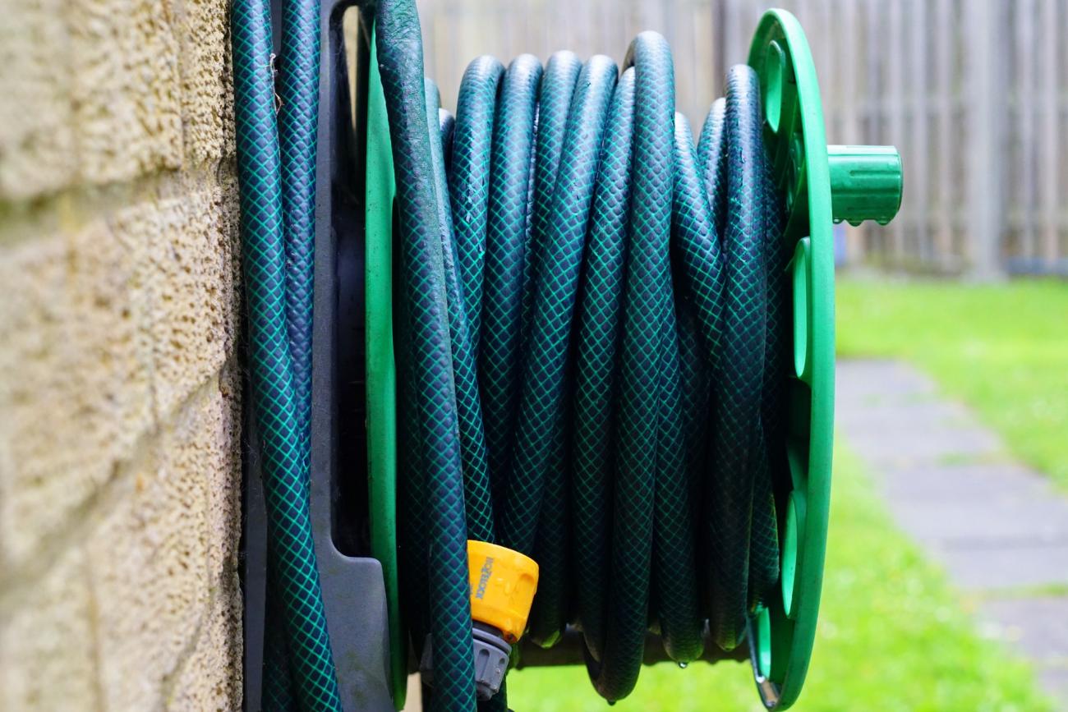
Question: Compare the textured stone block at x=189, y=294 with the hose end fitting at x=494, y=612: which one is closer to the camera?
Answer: the textured stone block

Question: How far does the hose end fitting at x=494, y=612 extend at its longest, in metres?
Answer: 0.06 metres

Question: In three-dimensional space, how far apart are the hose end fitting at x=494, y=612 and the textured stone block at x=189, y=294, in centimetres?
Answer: 20 centimetres

